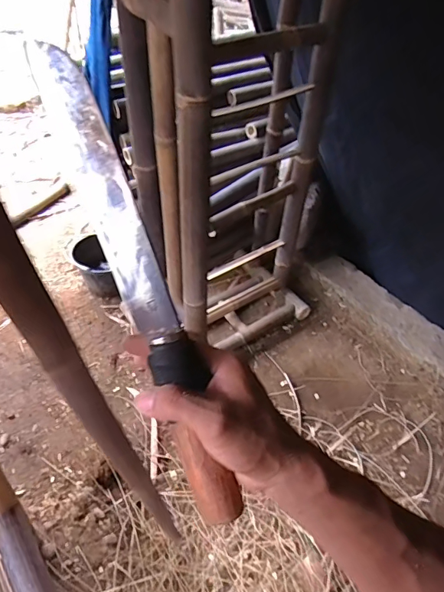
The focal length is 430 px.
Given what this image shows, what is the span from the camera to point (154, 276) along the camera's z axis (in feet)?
0.951

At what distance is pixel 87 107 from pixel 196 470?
254mm

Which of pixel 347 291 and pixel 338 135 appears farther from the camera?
pixel 347 291

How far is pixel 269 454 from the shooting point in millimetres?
269

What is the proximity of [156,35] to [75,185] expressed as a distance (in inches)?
71.58

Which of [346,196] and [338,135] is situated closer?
[338,135]

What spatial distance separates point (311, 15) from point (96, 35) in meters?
0.938

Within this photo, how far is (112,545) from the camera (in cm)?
128.3

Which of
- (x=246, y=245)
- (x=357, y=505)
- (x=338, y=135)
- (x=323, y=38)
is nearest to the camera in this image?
(x=357, y=505)

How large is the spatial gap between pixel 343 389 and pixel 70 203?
5.773 ft

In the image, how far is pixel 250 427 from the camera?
0.268 m

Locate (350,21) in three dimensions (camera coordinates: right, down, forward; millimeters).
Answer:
(431, -926, 1444)

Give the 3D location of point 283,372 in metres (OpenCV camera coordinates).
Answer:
(0.250, 0.313, 1.744)

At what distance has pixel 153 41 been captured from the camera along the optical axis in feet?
2.632

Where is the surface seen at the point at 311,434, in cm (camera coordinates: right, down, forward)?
(33.1, 51.1, 157.8)

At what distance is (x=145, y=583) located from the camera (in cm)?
121.1

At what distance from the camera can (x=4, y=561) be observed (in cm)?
97.5

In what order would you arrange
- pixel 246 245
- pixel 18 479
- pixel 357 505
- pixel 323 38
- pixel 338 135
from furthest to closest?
pixel 246 245 > pixel 338 135 > pixel 18 479 > pixel 323 38 > pixel 357 505

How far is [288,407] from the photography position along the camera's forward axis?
1.643m

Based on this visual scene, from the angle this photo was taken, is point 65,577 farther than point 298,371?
No

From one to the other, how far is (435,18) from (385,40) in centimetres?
21.6

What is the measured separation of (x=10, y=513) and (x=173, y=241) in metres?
0.780

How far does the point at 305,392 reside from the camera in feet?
5.545
